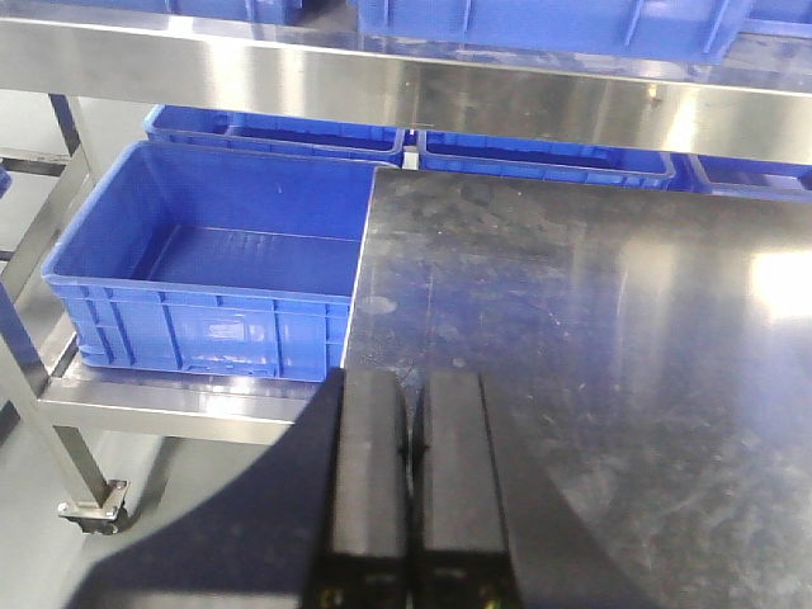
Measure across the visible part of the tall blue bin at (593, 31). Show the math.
True size ≈ 27.7 cm
Opposite edges: (362, 31), (739, 31)
Apparent size = 739 − 362 = 377 px
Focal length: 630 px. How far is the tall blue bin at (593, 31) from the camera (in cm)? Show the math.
Depth = focal length × true size ÷ apparent size = 630 × 27.7 ÷ 377 = 46.3 cm
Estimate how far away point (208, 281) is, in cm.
100.5
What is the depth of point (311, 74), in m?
0.477
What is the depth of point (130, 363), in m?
0.876
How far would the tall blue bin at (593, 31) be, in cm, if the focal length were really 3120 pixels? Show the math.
Depth = focal length × true size ÷ apparent size = 3120 × 27.7 ÷ 377 = 229.2 cm
